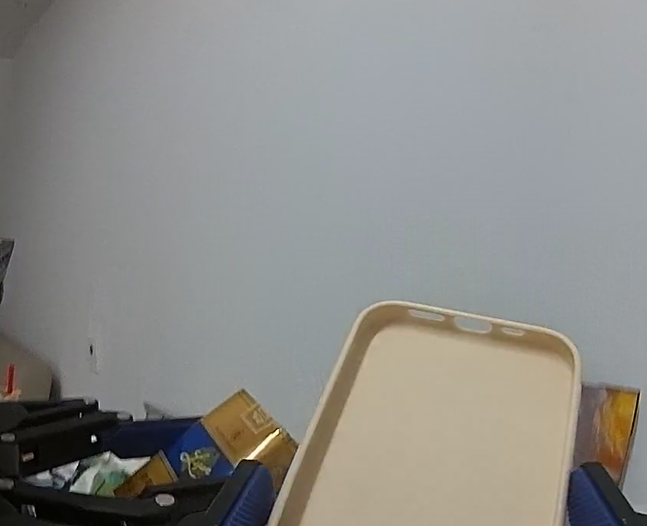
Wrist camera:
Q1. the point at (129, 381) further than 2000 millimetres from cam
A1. no

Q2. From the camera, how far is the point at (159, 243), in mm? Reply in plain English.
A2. 893 millimetres, roughly.

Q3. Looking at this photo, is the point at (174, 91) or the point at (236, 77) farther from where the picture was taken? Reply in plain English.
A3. The point at (174, 91) is further away.

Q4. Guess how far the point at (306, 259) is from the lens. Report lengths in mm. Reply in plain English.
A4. Maybe 647 millimetres.

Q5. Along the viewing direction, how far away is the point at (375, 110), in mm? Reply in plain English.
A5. Maybe 595 millimetres.

